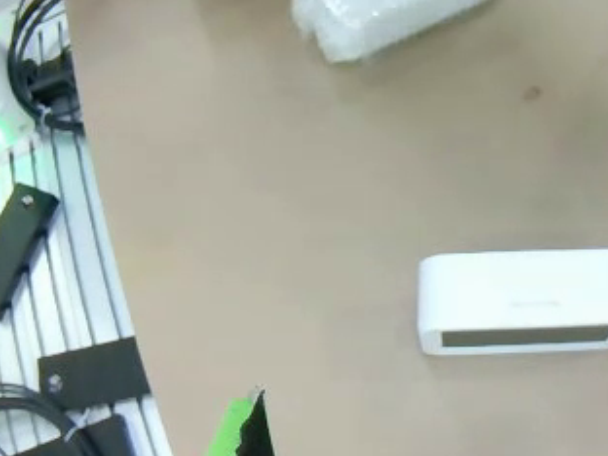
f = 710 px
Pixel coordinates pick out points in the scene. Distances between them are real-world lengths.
| Euclidean the spot at (195, 223)–the spot at (24, 293) | 29 cm |
| measured depth of the spot at (275, 396) | 48 cm |
| real distance the spot at (211, 338) to the spot at (184, 4) | 33 cm |
| camera range to the spot at (49, 414) | 63 cm |
| the spot at (195, 223) camera range | 55 cm |
| the spot at (184, 4)/the spot at (326, 379) closer to camera | the spot at (326, 379) |
| farther of the spot at (211, 338) and the spot at (24, 293) | the spot at (24, 293) |
